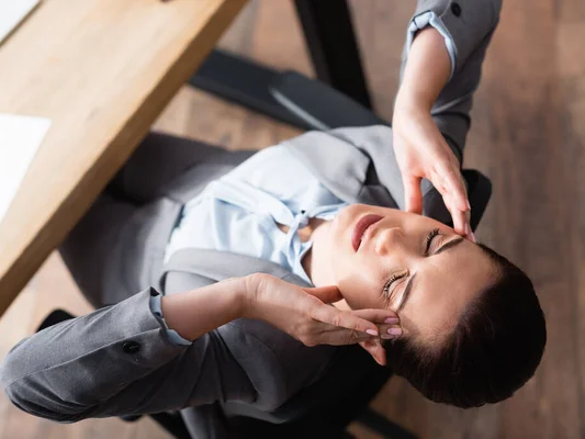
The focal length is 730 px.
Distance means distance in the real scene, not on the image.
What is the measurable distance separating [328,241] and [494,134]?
1198 mm

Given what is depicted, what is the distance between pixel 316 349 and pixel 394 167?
0.32m

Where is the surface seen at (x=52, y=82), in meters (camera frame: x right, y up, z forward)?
(-0.37, 0.21, 1.11)

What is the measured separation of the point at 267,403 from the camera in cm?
99

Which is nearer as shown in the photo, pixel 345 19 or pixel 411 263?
pixel 411 263

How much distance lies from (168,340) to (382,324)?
269mm

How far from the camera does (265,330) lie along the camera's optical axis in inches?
39.9

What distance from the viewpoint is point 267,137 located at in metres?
2.12

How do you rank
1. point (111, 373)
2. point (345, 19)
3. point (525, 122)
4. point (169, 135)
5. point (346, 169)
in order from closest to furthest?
1. point (111, 373)
2. point (346, 169)
3. point (169, 135)
4. point (345, 19)
5. point (525, 122)

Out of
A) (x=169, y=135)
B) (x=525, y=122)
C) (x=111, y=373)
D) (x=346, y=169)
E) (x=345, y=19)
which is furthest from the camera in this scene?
(x=525, y=122)

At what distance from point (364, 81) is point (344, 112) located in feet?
2.66

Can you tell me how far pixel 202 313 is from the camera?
0.93 meters

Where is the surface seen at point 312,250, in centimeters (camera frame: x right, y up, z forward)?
(3, -5, 111)

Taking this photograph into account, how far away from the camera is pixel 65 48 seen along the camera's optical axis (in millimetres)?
1150

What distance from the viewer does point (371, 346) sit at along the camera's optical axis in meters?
0.98

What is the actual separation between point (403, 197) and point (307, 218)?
0.15 metres

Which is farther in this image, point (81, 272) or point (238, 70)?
point (238, 70)

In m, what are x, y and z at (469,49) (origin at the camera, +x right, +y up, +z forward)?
(0.28, 0.27, 1.16)

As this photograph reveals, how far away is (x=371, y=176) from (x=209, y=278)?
0.31 m

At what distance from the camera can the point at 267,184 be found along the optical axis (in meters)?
1.21

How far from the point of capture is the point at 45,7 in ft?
3.95

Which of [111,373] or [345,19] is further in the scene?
[345,19]

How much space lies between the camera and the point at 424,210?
3.59 ft
